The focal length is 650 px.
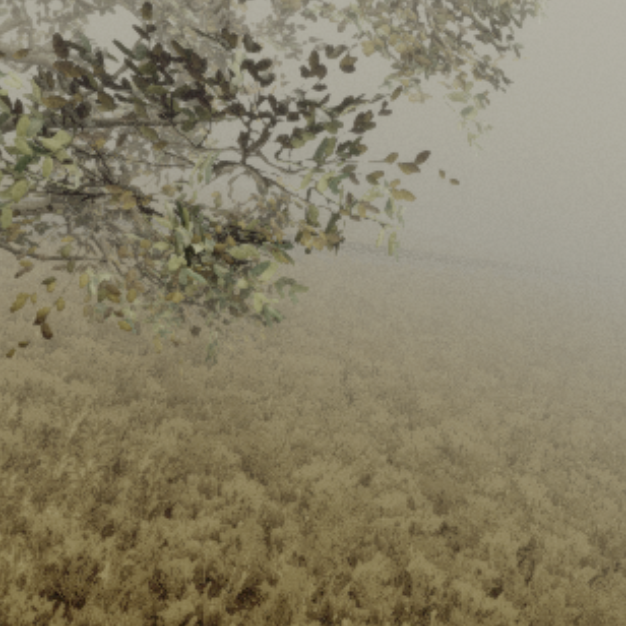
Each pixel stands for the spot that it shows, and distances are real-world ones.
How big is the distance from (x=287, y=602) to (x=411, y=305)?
1766cm

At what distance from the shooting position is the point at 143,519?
8.74m

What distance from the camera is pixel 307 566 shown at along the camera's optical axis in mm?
8131

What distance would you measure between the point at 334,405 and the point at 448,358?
6.15 m

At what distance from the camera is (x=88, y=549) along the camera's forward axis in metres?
7.51

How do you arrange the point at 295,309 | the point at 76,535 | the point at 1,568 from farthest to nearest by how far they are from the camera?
the point at 295,309, the point at 76,535, the point at 1,568

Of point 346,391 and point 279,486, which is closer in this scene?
point 279,486

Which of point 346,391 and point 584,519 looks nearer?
point 584,519

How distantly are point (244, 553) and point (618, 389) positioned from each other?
51.7 ft

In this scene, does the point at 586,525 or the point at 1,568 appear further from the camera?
the point at 586,525

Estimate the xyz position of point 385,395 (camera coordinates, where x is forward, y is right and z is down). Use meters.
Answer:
(14.96, 1.76, 1.84)

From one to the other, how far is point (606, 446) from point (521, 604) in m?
6.71

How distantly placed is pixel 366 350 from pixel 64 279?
8.19m

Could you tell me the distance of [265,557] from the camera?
8.14m

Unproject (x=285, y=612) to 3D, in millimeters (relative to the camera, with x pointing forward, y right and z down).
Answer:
(7369, -203, 3160)

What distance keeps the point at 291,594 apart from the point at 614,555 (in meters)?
5.86

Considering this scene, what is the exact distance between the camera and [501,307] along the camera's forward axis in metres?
29.3

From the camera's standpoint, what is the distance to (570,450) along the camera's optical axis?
1337cm

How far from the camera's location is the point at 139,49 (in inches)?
194

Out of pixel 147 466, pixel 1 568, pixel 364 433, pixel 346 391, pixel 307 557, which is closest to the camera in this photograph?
pixel 1 568

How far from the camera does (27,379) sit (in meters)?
11.6

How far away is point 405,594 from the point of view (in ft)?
28.3
